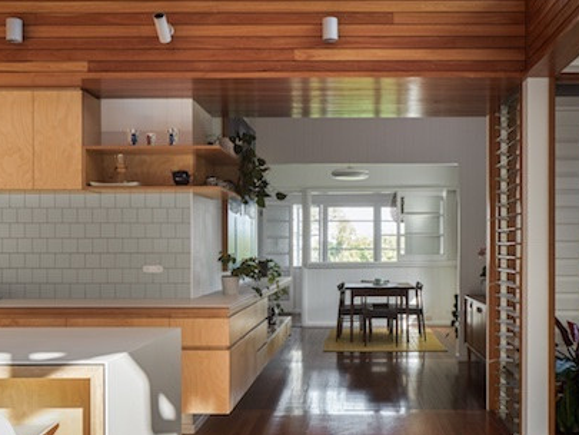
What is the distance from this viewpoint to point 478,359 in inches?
317

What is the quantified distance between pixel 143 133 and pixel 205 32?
1124mm

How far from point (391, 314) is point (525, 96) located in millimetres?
4937

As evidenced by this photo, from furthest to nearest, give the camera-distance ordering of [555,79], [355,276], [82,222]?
[355,276] → [82,222] → [555,79]

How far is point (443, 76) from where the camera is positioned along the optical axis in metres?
4.93

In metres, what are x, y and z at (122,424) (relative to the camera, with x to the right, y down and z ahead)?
(-0.61, 0.76, 2.90)

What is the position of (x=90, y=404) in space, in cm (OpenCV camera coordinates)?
(-69, 65, 276)

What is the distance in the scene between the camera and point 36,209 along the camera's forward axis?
238 inches

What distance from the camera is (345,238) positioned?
11947 mm

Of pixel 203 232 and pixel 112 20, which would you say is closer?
pixel 112 20

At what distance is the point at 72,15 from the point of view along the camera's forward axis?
16.8ft

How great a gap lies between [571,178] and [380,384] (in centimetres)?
253

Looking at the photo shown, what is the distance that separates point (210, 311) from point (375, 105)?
6.67ft

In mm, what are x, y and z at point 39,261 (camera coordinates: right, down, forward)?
(-1908, 331, 6066)

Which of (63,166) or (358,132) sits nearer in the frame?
(63,166)

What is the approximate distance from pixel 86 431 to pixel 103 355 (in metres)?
0.28

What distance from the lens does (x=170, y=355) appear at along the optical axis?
3602 millimetres

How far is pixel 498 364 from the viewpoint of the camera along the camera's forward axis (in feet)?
19.5

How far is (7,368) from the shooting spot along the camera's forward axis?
9.14ft

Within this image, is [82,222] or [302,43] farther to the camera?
[82,222]

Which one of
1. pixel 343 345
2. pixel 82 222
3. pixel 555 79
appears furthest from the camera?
pixel 343 345

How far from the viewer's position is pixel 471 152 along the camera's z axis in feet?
30.3

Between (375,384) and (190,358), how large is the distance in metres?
2.35
